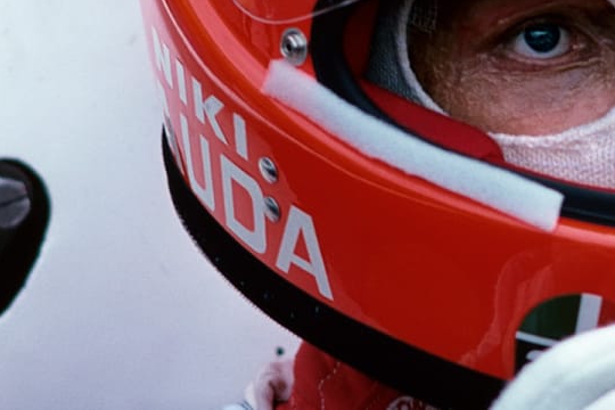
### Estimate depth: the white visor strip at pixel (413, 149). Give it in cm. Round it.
97 centimetres

